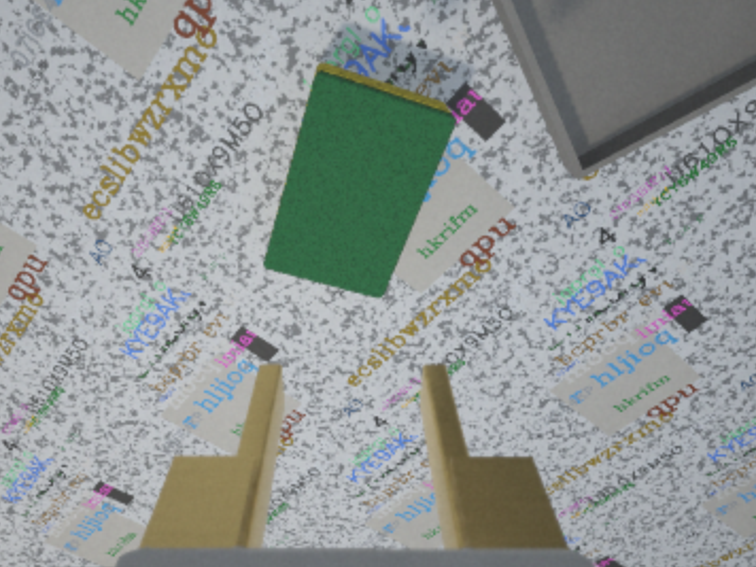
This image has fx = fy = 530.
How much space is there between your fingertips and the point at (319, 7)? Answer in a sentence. The straight-line distance between the gripper tips and the point at (319, 7) is 163 mm.
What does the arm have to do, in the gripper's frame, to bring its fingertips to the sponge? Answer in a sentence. The displacement from the fingertips to the sponge in the end-effector frame is 2 mm right, 21 mm up and 113 mm forward.
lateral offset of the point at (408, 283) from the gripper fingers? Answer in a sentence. For the fingers to line up with the point at (408, 283), the hand should shift 32 mm right.
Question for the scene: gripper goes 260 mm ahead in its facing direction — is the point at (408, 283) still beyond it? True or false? false
